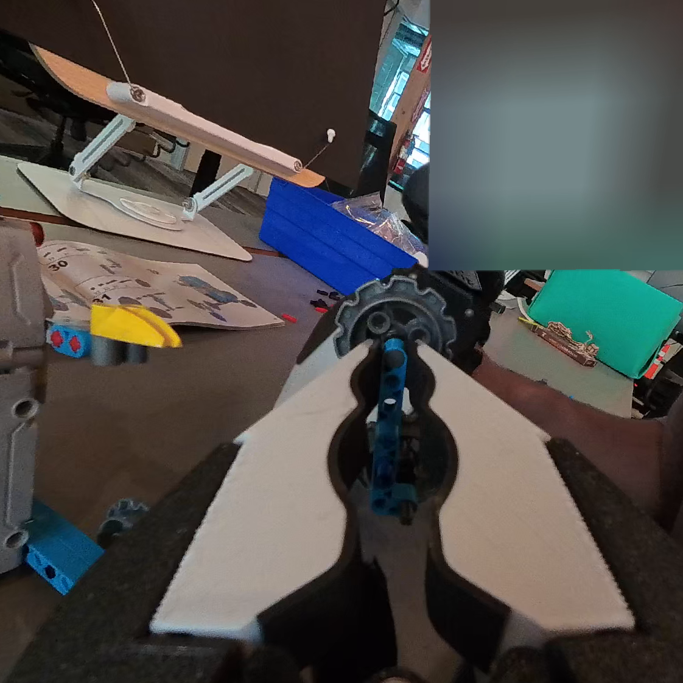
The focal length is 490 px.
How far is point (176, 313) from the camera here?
0.410 m

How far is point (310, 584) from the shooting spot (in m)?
0.066

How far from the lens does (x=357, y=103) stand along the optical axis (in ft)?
2.292

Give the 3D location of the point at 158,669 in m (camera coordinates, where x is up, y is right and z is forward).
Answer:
(-0.039, -0.021, 0.058)

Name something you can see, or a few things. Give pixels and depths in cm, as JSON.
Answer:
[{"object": "dark grey toothed wheel", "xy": [393, 322], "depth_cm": 15.0}, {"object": "brown table", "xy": [172, 394], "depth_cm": 33.0}, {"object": "white stand", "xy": [210, 136], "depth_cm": 53.0}]

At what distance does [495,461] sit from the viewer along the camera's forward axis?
8.5 cm

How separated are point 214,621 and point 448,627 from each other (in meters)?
0.034

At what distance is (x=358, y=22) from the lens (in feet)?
2.210

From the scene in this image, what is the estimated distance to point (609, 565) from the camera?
64mm

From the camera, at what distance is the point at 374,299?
0.149 m

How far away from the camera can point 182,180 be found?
13.372 feet

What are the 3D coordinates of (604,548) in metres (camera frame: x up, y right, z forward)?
(-0.031, 0.039, 0.066)

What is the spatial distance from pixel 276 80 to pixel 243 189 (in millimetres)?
4596

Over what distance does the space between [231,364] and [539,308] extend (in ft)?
4.422
